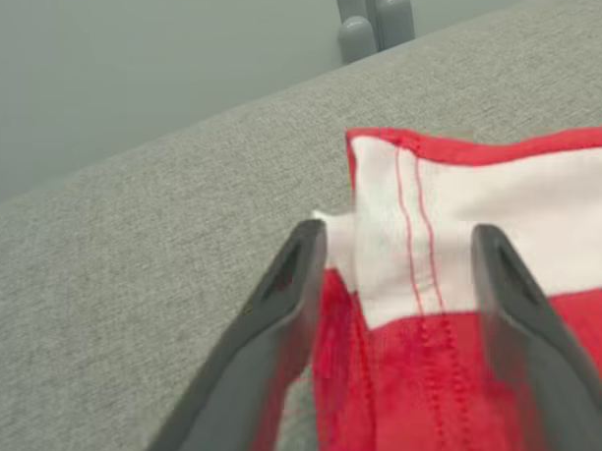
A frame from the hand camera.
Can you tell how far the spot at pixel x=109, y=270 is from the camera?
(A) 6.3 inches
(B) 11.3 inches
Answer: A
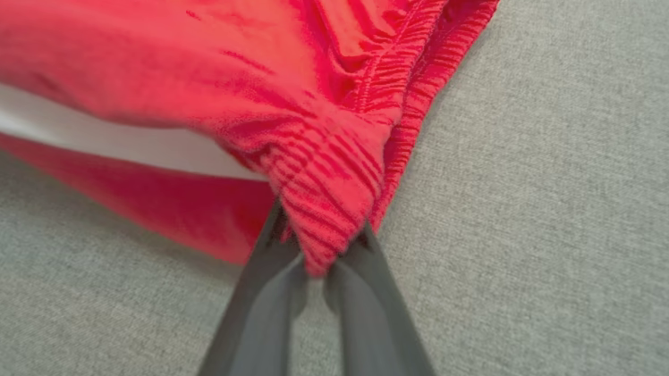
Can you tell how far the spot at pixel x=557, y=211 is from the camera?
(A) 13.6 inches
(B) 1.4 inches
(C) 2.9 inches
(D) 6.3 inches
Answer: D
